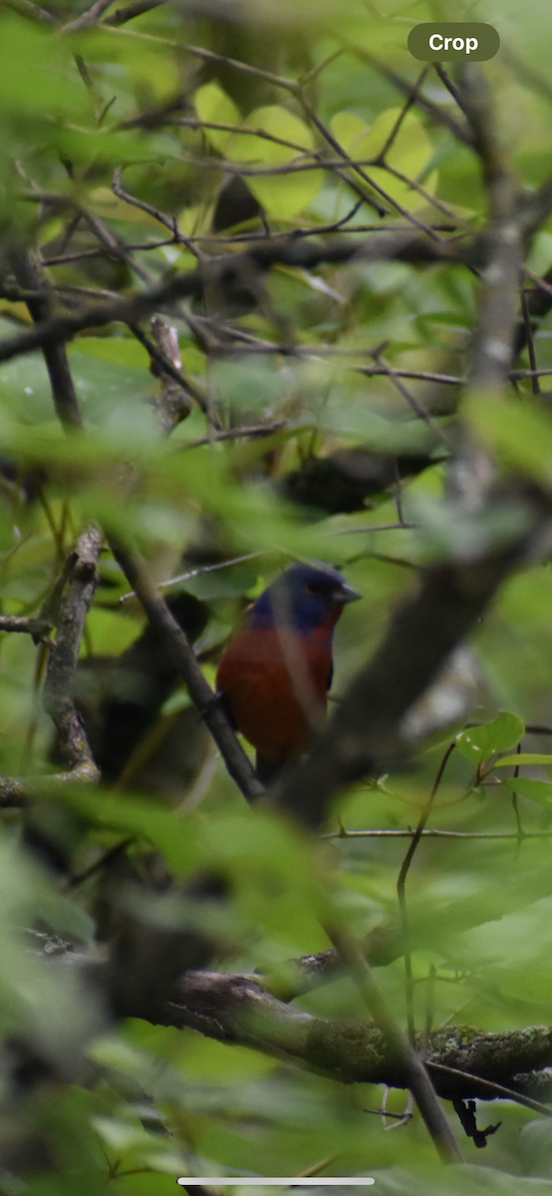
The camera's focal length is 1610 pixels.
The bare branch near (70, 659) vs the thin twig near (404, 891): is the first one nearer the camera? No
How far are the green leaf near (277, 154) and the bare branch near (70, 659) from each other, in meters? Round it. 0.32 m
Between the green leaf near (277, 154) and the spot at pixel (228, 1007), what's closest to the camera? The spot at pixel (228, 1007)
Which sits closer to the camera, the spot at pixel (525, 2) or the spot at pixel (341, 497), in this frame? The spot at pixel (525, 2)
